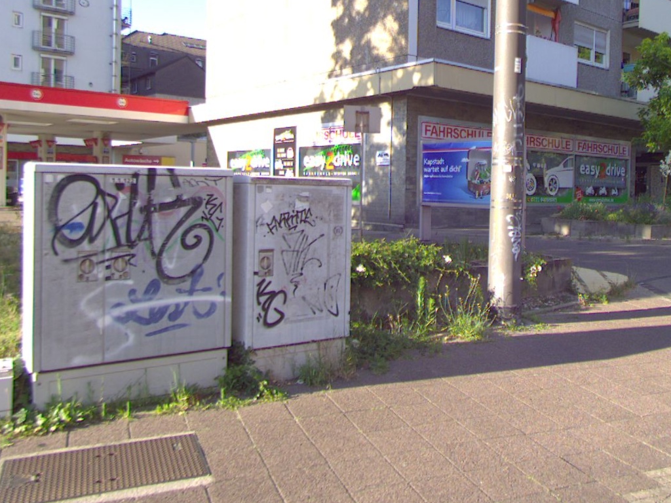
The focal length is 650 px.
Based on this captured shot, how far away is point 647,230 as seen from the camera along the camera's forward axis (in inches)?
609

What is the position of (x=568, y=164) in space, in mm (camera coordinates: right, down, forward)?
(7864, -2803, 21278)

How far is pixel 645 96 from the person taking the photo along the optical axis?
22542 millimetres

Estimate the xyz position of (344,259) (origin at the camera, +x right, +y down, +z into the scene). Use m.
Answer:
(0.07, 0.05, 4.76)

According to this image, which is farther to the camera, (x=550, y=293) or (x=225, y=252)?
(x=550, y=293)

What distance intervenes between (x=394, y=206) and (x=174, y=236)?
13.8 m

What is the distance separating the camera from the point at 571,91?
1867 cm

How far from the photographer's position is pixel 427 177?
9.54 meters

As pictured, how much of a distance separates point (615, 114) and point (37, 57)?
39853mm

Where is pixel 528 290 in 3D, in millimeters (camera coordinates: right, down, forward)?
(2241, 435, 7459)

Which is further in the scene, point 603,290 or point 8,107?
point 8,107

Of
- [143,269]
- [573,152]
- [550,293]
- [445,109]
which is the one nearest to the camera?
[143,269]

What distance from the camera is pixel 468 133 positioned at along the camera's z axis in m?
8.86

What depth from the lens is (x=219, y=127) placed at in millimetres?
26059

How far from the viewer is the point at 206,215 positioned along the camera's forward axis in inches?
164

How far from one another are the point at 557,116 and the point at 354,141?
23.1 ft

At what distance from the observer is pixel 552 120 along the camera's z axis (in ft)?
67.6

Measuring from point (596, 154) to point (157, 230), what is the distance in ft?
69.8

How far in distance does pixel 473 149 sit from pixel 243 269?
5.19m

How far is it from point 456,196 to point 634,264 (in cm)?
356

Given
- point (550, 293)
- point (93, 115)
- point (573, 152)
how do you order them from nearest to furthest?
point (550, 293)
point (573, 152)
point (93, 115)

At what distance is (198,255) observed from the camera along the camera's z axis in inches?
164

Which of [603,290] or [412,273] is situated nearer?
[412,273]
